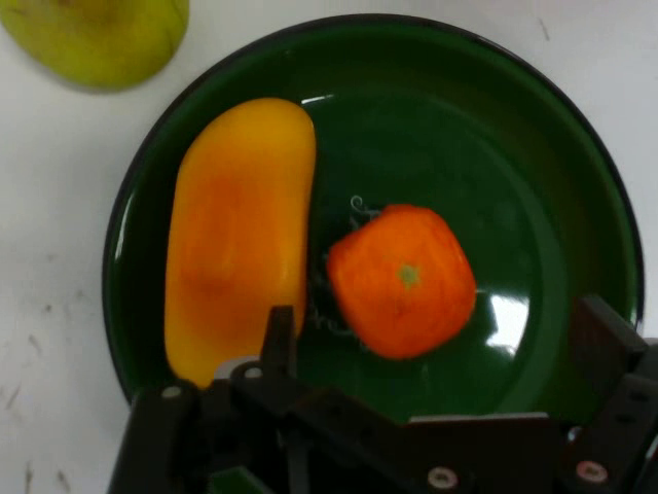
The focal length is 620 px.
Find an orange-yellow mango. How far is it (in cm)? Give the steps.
Location: (239, 231)
Endpoints: (169, 237), (306, 247)
Size in pixels = sqrt((306 - 169)^2 + (247 - 237)^2) = 137 px
Actual size: about 5.6 cm
Depth = focal length * actual size / size in pixels = 620 * 5.6 / 137 = 25.3 cm
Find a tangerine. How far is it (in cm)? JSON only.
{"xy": [403, 279], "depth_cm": 23.6}
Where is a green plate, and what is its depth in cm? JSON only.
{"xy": [513, 134], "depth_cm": 28.0}
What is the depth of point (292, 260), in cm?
24.6
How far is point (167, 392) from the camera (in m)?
0.128
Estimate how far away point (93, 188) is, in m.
0.296
